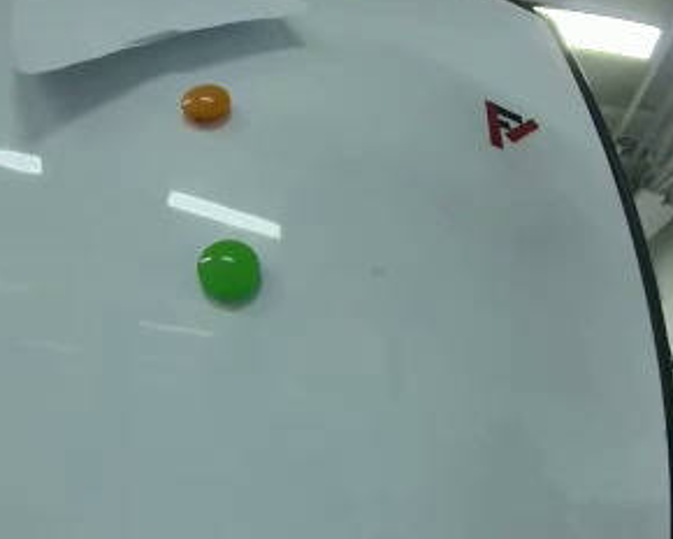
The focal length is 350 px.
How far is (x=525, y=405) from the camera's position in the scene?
179 millimetres

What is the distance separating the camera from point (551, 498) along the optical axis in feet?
0.507

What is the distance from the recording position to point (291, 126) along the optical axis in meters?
0.236

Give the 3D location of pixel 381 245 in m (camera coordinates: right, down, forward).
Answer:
(0.026, -0.015, 0.208)

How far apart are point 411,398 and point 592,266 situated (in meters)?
0.198

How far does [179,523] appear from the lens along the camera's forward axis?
126mm

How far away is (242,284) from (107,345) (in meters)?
0.072

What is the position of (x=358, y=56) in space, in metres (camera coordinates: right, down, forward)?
(0.013, -0.176, 0.286)

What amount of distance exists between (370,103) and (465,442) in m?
0.241

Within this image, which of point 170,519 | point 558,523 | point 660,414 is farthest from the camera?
point 660,414

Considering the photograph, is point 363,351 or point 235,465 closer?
point 235,465

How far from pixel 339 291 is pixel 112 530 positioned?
0.162 m

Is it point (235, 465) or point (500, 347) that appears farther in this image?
point (500, 347)

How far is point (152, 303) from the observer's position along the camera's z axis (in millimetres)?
170

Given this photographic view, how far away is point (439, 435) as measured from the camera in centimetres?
16.3

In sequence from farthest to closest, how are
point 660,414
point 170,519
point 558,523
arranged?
point 660,414 > point 558,523 > point 170,519

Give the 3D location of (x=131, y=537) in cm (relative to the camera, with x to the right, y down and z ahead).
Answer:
(-9.9, 11.1, 11.9)

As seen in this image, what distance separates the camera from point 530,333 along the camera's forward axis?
0.663 ft

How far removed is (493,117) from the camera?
0.291 meters

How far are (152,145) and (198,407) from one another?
15.8cm

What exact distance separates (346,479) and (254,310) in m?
0.096

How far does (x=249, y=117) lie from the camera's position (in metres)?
0.234

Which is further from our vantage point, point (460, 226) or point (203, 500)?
point (460, 226)
